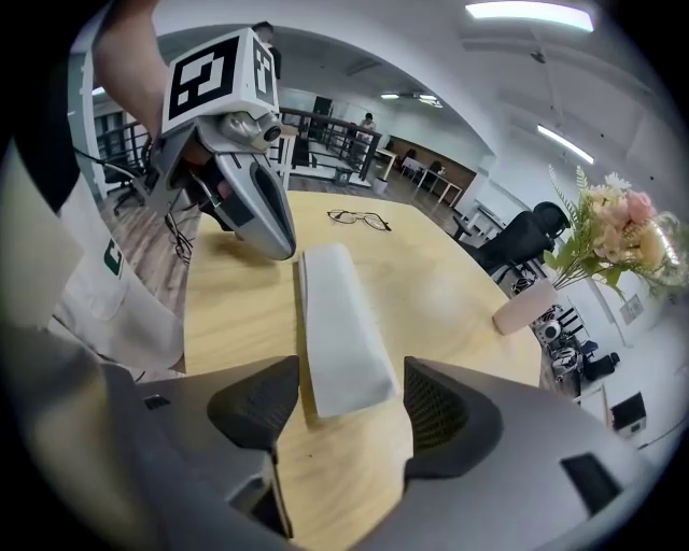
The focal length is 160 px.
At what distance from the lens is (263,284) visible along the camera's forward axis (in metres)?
0.164

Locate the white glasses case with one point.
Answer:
(338,322)

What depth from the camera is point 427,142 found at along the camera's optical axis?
4.271 metres

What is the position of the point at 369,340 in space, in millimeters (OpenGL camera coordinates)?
(17, -49, -125)

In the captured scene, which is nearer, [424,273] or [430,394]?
[430,394]

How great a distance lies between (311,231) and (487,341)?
1.098 ft

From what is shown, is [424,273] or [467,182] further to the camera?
[467,182]

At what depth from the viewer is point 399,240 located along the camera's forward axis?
1.057ft

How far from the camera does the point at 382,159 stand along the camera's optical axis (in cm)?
477.8

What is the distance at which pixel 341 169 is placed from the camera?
244.3 cm

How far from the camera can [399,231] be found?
0.352m

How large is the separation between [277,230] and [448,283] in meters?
0.289

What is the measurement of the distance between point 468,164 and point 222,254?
20.413 ft

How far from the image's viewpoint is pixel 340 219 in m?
0.308

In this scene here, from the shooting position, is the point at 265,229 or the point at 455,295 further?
the point at 455,295

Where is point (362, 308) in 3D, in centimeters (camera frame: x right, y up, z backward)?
(1.2, -2.7, -14.4)

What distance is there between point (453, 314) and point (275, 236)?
0.850ft

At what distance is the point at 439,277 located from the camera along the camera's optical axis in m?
0.280
